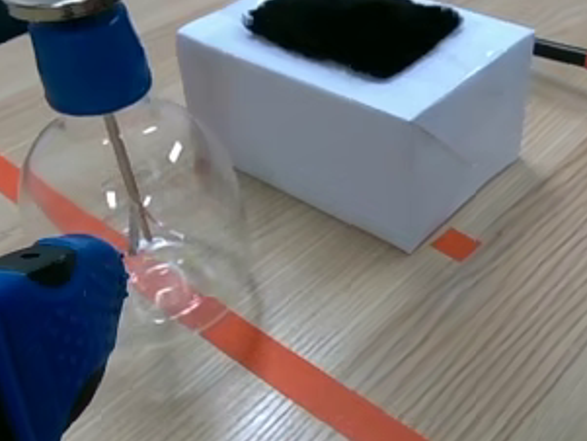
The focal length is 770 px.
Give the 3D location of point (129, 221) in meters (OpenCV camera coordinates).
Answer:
(-0.063, 0.001, 0.305)

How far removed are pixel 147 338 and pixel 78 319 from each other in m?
0.240

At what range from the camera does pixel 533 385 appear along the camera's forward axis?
1.036 ft

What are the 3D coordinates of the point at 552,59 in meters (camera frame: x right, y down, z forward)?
(0.170, -0.105, 0.499)

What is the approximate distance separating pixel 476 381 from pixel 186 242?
0.445ft

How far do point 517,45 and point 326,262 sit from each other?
0.147 m

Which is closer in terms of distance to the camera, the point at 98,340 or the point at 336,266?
the point at 98,340

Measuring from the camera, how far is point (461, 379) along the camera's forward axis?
12.63 inches

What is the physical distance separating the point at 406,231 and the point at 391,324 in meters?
0.053

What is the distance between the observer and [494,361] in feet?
1.073

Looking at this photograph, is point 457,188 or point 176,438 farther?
point 457,188

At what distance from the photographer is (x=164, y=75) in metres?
0.551

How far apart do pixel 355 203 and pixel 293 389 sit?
0.362ft

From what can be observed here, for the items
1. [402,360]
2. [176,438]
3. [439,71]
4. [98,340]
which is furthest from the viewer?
[439,71]

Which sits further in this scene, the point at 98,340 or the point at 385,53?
the point at 385,53

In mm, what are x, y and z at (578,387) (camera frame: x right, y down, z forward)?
(121, 71, 313)

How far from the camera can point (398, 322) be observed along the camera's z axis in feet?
1.148

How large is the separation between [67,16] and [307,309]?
0.166 metres

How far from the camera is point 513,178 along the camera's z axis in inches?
16.95

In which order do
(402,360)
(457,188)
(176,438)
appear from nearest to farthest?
(176,438), (402,360), (457,188)

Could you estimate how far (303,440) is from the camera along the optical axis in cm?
30.4

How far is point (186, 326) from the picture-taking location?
1.130ft

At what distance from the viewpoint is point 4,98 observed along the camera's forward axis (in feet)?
1.759
